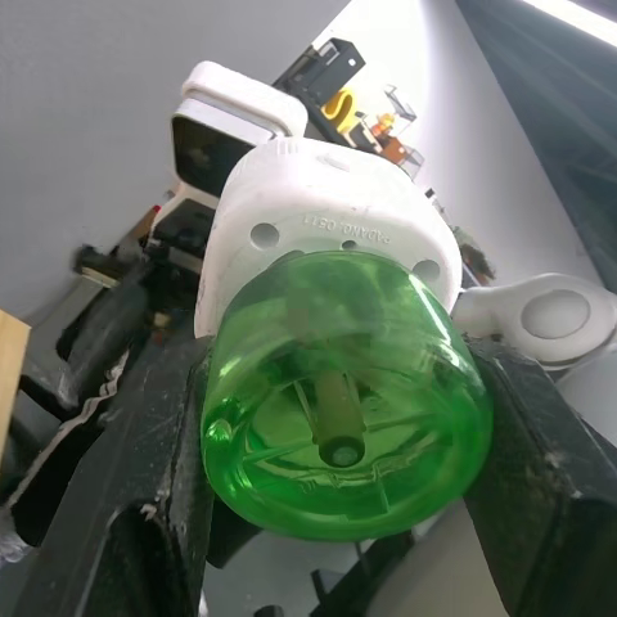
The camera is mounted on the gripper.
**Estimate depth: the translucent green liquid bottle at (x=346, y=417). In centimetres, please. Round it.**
7 cm.

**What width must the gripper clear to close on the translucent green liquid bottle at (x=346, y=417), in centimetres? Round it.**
4 cm.

